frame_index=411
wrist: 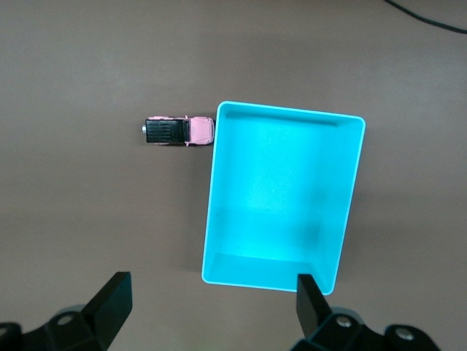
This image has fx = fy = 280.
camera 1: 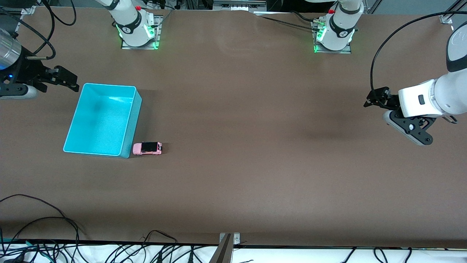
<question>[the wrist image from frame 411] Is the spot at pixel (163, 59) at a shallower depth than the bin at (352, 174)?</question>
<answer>No</answer>
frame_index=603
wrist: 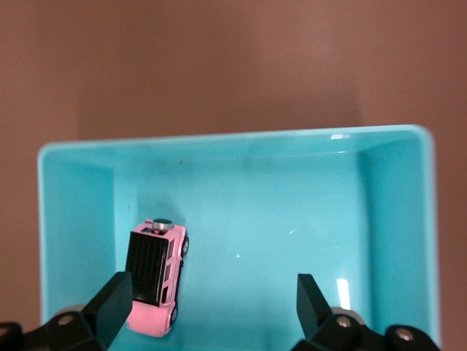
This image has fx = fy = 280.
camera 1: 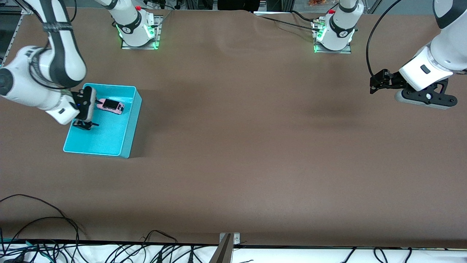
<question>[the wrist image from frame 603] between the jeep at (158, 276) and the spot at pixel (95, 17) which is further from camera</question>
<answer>The more distant is the spot at pixel (95, 17).</answer>
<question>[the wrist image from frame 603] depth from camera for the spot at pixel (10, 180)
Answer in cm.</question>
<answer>The camera is 36 cm from the spot at pixel (10, 180).</answer>
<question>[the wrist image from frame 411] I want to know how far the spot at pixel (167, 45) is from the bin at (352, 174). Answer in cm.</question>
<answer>40 cm or so.</answer>
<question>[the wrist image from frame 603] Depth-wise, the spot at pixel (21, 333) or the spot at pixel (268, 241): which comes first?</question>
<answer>The spot at pixel (21, 333) is nearer the lens.</answer>
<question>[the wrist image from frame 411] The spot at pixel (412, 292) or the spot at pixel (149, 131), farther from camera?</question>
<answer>It's the spot at pixel (412, 292).</answer>
